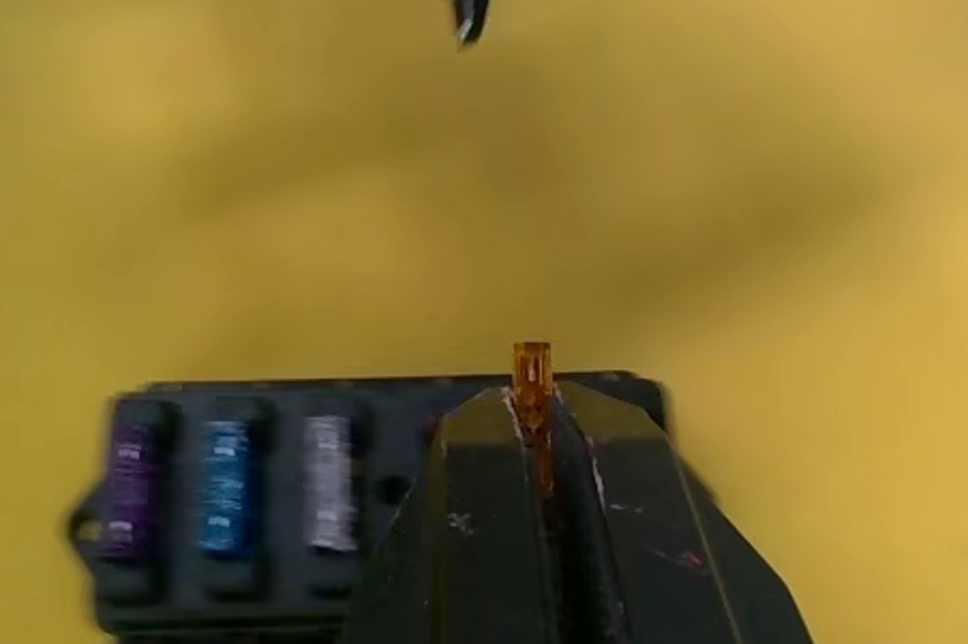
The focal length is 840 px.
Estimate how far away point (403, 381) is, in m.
0.14
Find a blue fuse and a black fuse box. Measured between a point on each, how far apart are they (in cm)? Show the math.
Blue fuse: pixel (225, 503), depth ~ 12.8 cm
Black fuse box: pixel (191, 617), depth ~ 12.7 cm
Difference across the image ~ 1.8 cm
Depth difference = 12.8 - 12.7 = 0.1 cm
Distance = sqrt(difference across the image**2 + depth difference**2) = sqrt(1.8**2 + 0.1**2) = 1.8 cm
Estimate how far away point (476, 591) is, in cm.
6.2
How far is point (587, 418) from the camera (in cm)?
8.1
